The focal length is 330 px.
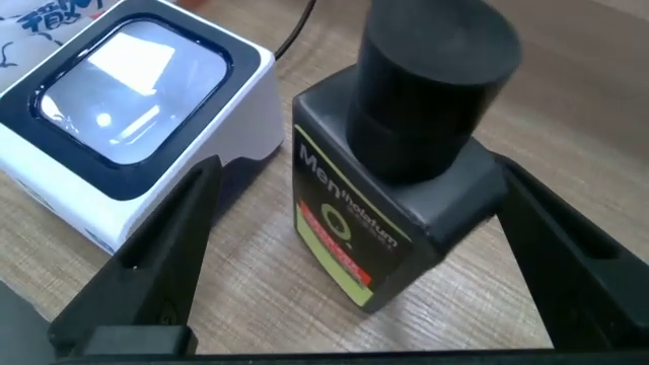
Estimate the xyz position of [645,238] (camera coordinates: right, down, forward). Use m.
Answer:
(0.220, 0.040, 0.225)

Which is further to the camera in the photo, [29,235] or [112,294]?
[29,235]

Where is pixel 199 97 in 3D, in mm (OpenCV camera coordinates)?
(-62, -42, 166)

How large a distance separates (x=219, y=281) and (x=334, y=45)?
0.719 ft

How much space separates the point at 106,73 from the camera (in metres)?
0.17

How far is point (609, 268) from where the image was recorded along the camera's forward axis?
72 millimetres

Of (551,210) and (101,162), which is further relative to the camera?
(101,162)

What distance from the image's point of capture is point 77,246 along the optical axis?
17.9 centimetres

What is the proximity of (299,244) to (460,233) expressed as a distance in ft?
0.41

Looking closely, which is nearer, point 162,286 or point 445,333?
point 162,286

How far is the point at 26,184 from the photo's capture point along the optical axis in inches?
5.66

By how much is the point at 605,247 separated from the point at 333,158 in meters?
0.07

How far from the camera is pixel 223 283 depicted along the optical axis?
18.2 cm

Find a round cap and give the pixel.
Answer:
[431, 76]

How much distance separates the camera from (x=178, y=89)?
168 mm

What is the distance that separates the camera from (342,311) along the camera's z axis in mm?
182

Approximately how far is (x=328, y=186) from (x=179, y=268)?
0.05 m

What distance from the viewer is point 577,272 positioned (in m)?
0.07
